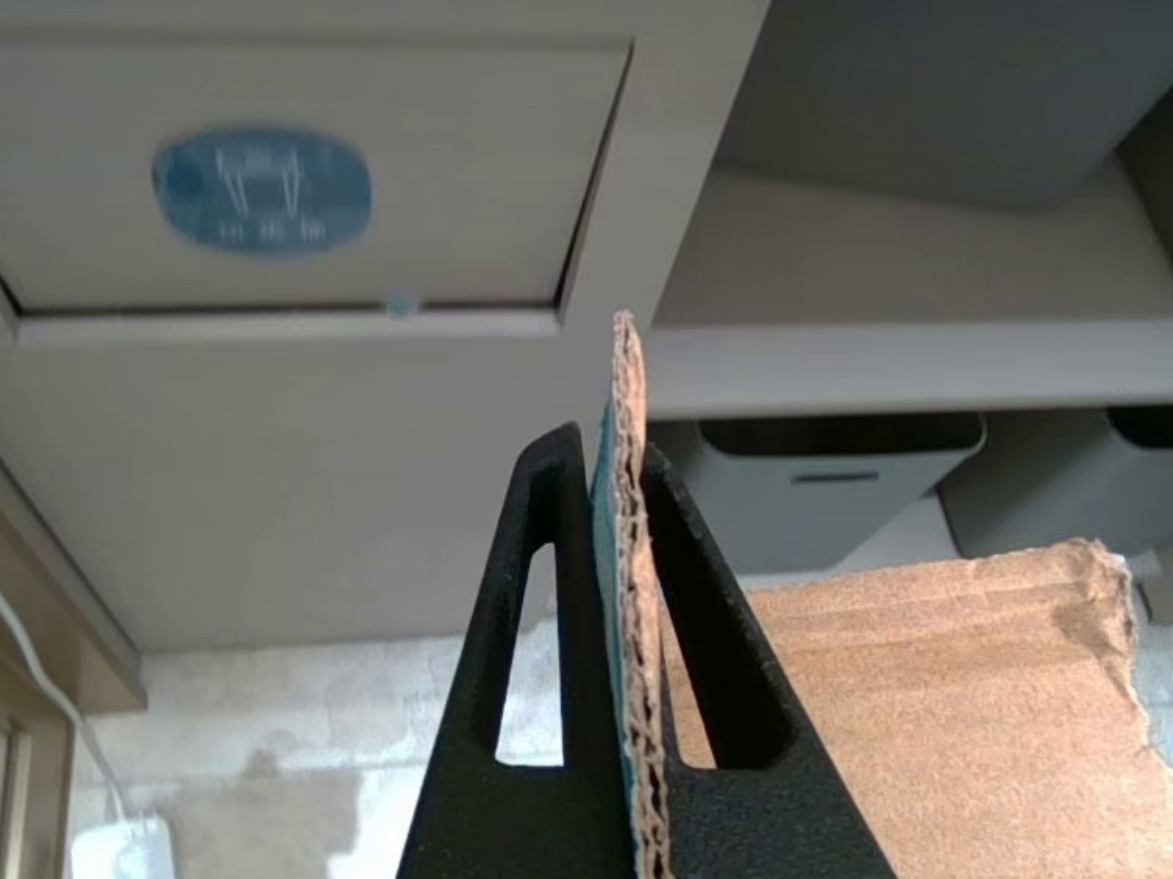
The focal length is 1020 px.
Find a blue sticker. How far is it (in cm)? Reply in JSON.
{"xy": [263, 189], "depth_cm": 47.4}
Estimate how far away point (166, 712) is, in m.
1.036
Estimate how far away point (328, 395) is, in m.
0.630
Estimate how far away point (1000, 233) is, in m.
0.817
